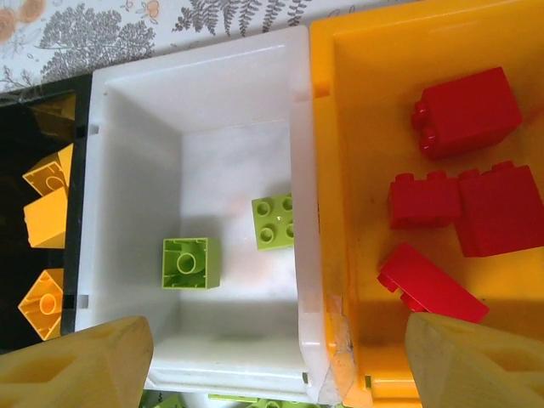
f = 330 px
How long is a straight line from the fingertips to the white bin @ (196, 94)? about 0.144 meters
Work out how far left or right the black bin @ (13, 256) is from the claw. 0.192 meters left
camera to the black bin @ (13, 256) distance pls about 0.241 meters
